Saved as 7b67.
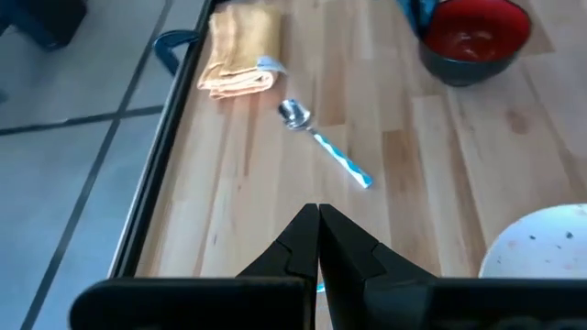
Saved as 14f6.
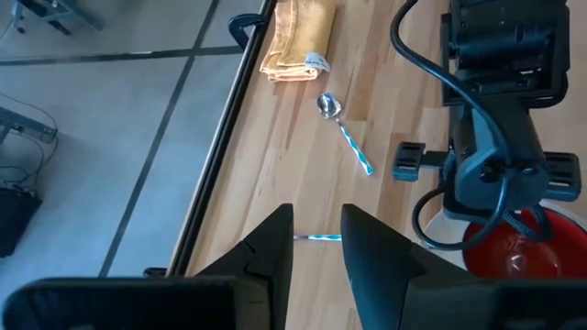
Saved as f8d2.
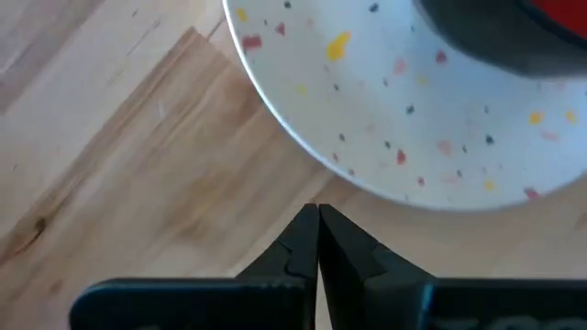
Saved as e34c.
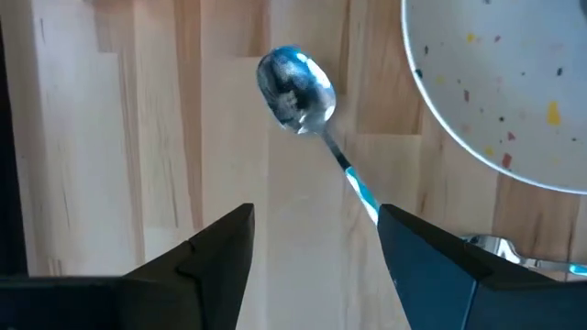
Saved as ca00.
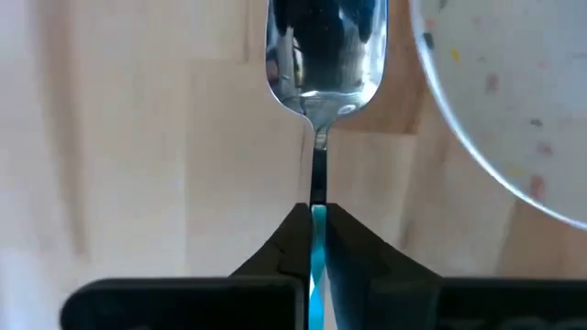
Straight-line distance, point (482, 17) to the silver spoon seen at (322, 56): 5.8 centimetres.
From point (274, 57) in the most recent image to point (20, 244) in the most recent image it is 13.4 centimetres.
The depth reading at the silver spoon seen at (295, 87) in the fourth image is 16.6 centimetres.
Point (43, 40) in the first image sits 277.6 centimetres from the camera.
